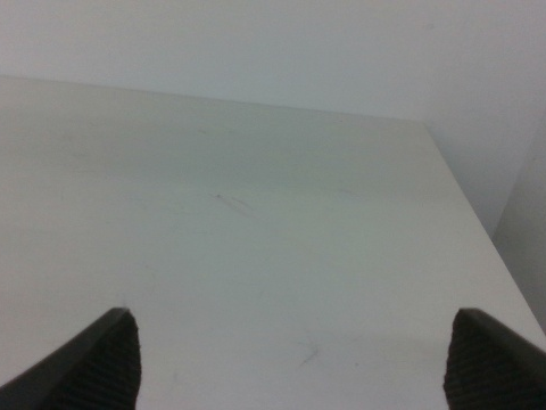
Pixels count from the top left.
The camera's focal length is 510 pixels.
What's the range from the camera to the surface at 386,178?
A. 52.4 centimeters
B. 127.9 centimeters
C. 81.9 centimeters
A

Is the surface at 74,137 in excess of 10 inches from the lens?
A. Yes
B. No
A

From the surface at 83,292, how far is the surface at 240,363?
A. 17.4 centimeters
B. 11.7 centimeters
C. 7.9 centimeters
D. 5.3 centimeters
B

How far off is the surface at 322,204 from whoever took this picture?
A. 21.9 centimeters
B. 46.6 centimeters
B

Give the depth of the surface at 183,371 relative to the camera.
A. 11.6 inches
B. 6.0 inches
A

